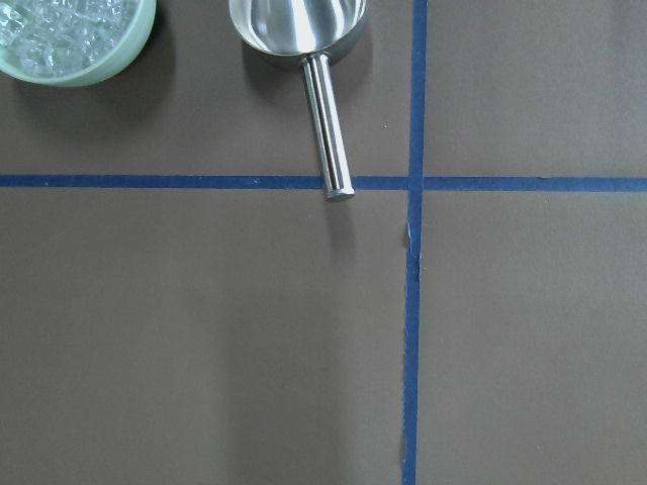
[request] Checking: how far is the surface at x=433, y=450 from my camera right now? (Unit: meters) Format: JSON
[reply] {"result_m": 0.334}
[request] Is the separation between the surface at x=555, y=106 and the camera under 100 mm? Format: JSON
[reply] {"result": false}
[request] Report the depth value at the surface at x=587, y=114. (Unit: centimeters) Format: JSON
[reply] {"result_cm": 32.5}
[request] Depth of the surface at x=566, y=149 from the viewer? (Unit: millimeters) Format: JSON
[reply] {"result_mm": 326}
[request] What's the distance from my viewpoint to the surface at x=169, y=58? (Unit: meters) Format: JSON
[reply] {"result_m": 0.358}
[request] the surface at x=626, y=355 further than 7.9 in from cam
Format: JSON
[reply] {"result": true}
